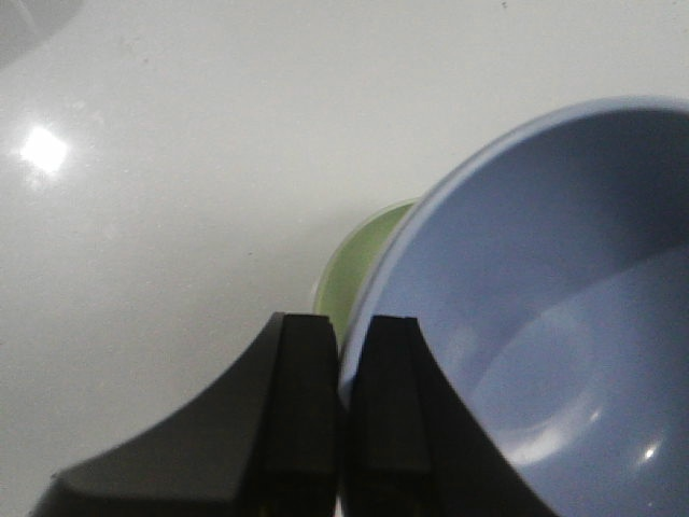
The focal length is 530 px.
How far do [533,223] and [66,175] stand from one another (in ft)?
0.906

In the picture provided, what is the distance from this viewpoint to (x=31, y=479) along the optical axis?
282 mm

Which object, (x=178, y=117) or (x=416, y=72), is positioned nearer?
(x=178, y=117)

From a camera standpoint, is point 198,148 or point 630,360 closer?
point 630,360

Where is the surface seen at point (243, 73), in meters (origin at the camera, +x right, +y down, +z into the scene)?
(-0.065, -0.103, 0.341)

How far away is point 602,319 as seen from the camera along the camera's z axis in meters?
0.166

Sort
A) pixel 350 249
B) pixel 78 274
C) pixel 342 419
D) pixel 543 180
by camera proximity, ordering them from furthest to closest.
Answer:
1. pixel 78 274
2. pixel 350 249
3. pixel 543 180
4. pixel 342 419

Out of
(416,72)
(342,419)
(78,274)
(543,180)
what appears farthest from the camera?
(416,72)

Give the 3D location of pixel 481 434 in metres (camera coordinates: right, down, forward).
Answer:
(0.020, 0.030, 0.079)

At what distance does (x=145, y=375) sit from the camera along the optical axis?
299 millimetres

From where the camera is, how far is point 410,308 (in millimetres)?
151

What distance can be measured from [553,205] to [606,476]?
0.086 metres

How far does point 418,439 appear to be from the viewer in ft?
0.253

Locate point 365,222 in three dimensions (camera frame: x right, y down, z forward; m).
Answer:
(0.010, -0.006, 0.261)

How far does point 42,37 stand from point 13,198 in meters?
0.104

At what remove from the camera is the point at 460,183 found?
0.438 feet

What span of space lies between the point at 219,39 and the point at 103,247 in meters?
0.150

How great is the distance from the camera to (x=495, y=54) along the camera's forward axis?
365 mm

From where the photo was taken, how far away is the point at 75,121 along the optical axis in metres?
0.323

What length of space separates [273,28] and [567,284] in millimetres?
266

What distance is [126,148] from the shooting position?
0.323 meters

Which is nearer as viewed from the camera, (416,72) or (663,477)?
(663,477)

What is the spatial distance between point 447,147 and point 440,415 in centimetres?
28.3
